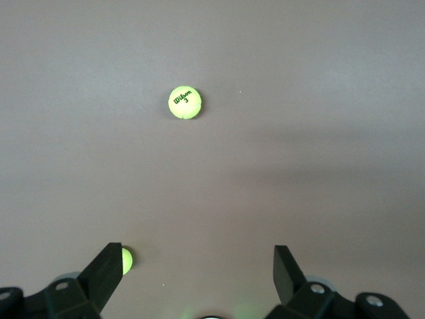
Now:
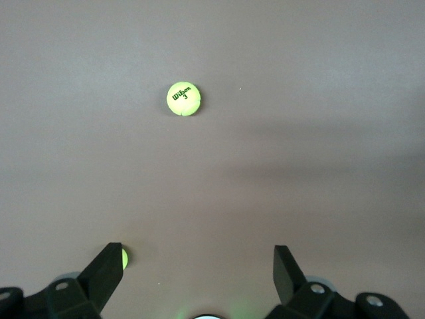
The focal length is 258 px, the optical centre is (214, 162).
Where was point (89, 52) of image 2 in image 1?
[94, 59]
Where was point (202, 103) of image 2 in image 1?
[203, 106]
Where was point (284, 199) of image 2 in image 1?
[286, 200]
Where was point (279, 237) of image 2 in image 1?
[283, 240]
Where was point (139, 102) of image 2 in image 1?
[142, 107]
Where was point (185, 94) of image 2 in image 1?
[186, 97]
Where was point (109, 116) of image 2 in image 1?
[113, 121]
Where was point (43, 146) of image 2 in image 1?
[50, 150]
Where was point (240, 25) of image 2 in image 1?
[239, 30]
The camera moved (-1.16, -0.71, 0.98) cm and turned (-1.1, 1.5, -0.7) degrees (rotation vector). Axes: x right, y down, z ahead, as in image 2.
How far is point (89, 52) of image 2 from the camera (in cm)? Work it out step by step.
In image 1: (94, 59)
Lens distortion: small
Corrected for the turn = (94, 59) rotated by (1.1, -1.5, 0.7) degrees = (86, 50)
Shift in x = 86 − 89 = -3 px, too small to triangulate
Depth by eye ≈ 53.4 cm
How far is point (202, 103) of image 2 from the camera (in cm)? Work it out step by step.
In image 1: (203, 106)
Lens distortion: small
Corrected for the turn = (203, 106) rotated by (1.1, -1.5, 0.7) degrees = (197, 101)
Shift in x = 197 − 202 = -5 px, too small to triangulate
Depth by eye ≈ 56.3 cm
